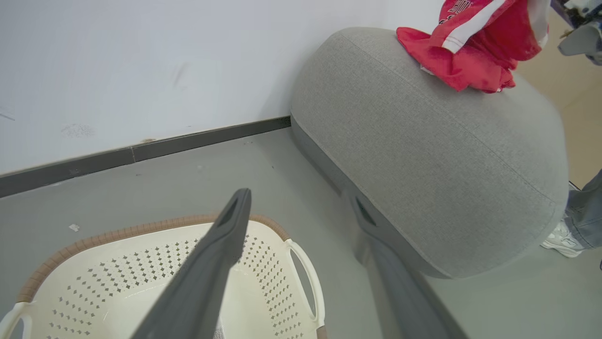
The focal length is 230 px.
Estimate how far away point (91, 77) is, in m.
0.326
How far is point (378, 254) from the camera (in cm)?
7.0
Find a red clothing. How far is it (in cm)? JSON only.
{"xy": [487, 32], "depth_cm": 34.0}
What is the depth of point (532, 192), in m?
0.315
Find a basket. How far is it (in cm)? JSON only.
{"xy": [91, 292], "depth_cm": 27.6}
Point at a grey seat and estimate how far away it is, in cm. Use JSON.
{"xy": [450, 156], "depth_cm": 36.1}
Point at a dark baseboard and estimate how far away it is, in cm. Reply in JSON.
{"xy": [201, 140], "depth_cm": 55.6}
